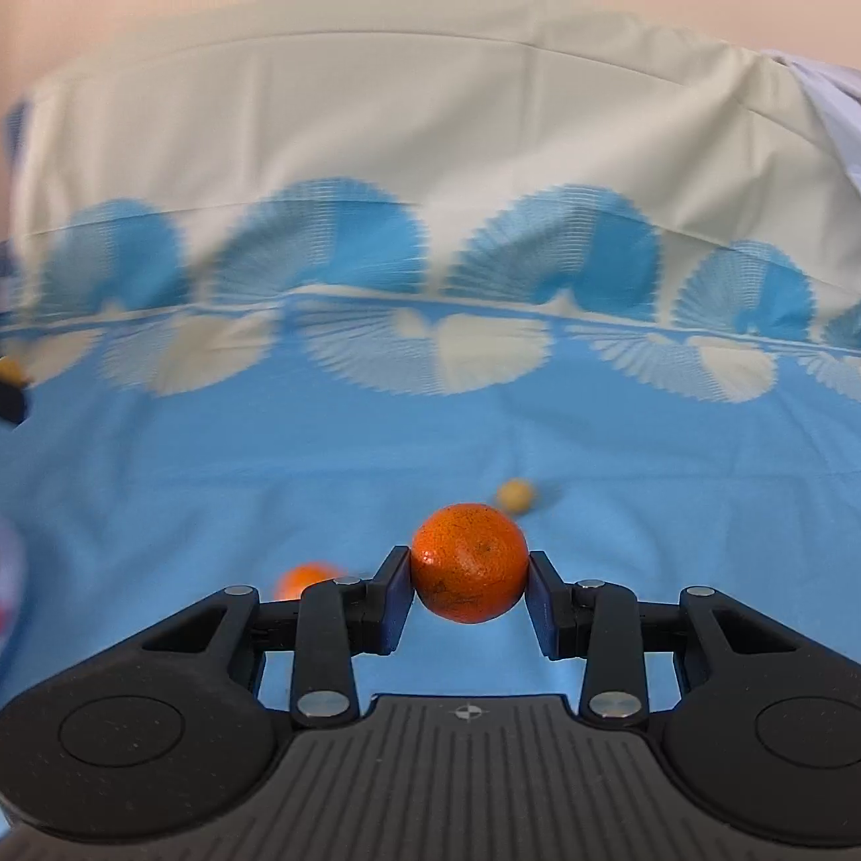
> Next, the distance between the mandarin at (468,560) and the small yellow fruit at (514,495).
Close to 0.210 metres.
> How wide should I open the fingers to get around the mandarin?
My estimate is 0.030 metres.
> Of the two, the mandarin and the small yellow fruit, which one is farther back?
The small yellow fruit is further away.
